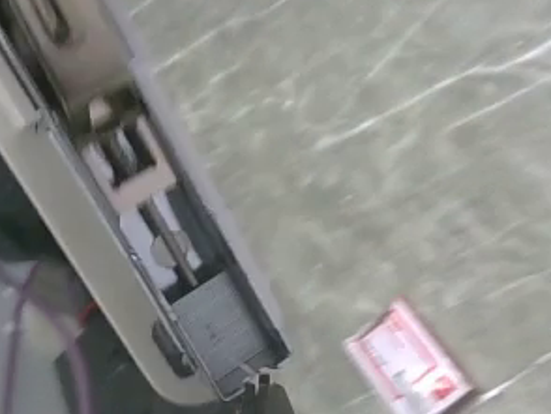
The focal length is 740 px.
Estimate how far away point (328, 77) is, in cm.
47.7
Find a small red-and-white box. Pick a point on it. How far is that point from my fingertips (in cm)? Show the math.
Where the fingertips would meet: at (257, 400), depth ≈ 14.9 cm
Small red-and-white box: at (409, 369), depth ≈ 36.9 cm
Forward = object depth - fingertip depth = 36.9 - 14.9 = 22.0 cm
Right of the fingertips ≈ 6.8 cm
Down from the fingertips ≈ 1.2 cm
Total distance = sqrt(forward^2 + right^2 + down^2) = sqrt(22.0^2 + 6.8^2 + 1.2^2) = 23.1 cm
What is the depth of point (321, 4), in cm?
50.1
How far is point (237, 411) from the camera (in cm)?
12.6
